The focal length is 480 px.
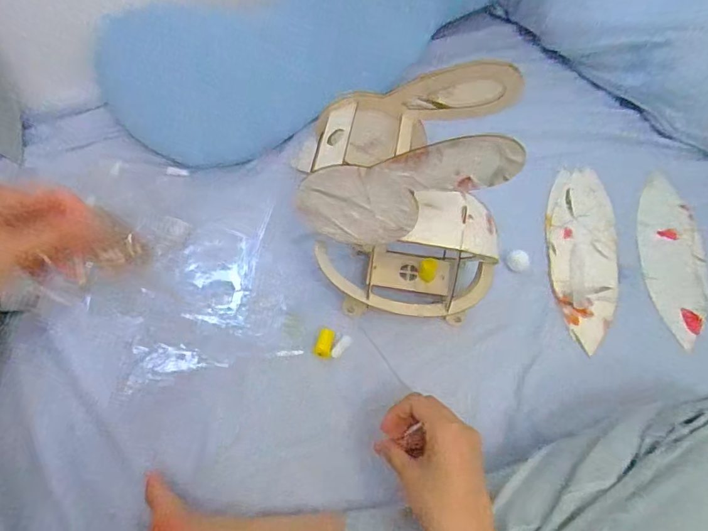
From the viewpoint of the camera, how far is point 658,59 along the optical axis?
0.721 m

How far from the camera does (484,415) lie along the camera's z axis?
0.532 m

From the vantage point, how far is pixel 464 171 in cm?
37.5

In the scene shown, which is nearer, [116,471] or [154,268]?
[116,471]

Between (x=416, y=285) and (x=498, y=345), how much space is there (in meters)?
0.121

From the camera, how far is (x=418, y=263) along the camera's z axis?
1.948 ft

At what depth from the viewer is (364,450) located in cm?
49.8

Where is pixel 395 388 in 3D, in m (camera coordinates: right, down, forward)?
(0.045, 0.135, 0.526)

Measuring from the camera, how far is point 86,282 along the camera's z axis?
62.1 centimetres

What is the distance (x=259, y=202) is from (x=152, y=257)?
16.5cm

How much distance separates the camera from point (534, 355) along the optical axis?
0.564 meters

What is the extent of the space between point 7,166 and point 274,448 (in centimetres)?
60.2

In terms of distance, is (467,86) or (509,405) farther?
(509,405)

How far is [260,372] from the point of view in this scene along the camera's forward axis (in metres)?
0.556

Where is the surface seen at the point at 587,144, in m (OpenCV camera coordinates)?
(0.403, -0.210, 0.828)

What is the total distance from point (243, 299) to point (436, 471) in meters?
0.328

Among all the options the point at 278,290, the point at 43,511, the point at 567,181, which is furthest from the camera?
the point at 567,181

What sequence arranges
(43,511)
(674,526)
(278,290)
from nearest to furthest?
(674,526) < (43,511) < (278,290)

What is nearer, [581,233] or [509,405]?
[509,405]

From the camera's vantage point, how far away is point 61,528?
468 millimetres

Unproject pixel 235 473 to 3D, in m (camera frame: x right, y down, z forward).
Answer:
(-0.125, 0.218, 0.504)

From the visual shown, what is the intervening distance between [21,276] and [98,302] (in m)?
0.099

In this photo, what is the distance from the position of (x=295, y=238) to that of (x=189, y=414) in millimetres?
257
